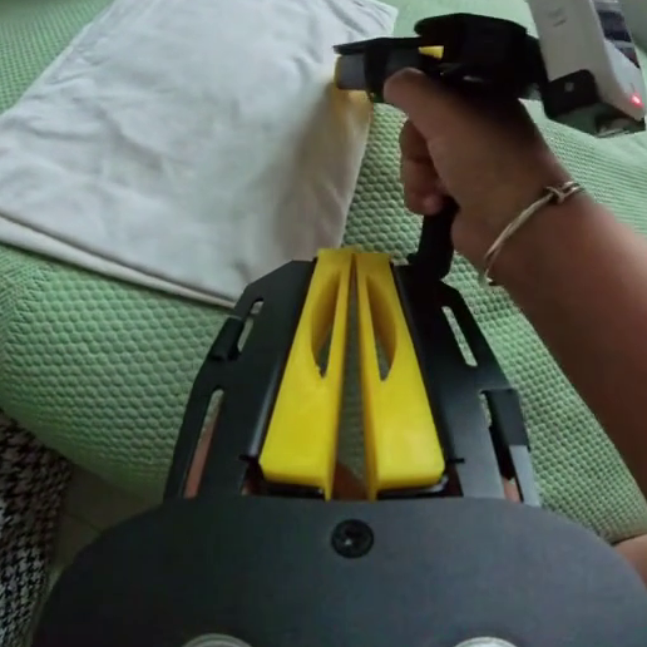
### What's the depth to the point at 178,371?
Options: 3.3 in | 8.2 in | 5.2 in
8.2 in

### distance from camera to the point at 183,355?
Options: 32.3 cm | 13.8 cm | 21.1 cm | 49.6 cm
21.1 cm

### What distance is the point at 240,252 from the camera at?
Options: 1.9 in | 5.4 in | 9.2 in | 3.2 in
9.2 in

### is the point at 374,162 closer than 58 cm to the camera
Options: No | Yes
Yes

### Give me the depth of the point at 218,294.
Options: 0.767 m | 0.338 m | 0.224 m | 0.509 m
0.224 m

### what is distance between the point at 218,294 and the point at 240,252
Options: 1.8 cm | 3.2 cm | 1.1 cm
3.2 cm

